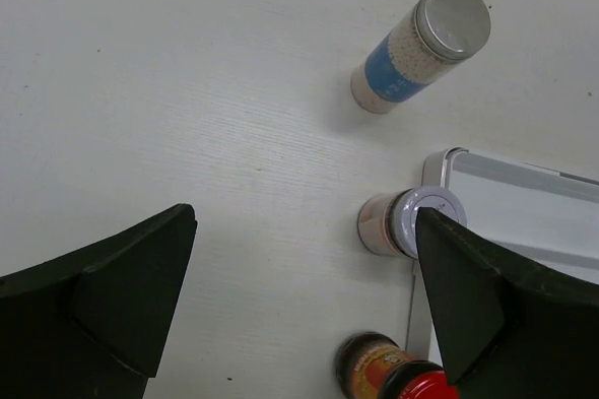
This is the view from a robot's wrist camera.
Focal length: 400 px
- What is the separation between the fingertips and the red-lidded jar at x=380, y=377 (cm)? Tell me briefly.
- I estimate 20.7 centimetres.
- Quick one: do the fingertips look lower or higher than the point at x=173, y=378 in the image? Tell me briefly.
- The fingertips are higher in the image.
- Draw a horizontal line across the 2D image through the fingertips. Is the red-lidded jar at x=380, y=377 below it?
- Yes.
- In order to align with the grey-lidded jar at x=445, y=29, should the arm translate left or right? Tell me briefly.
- Right for the grey-lidded jar at x=445, y=29.
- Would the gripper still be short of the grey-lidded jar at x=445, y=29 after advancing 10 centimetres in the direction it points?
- Yes.
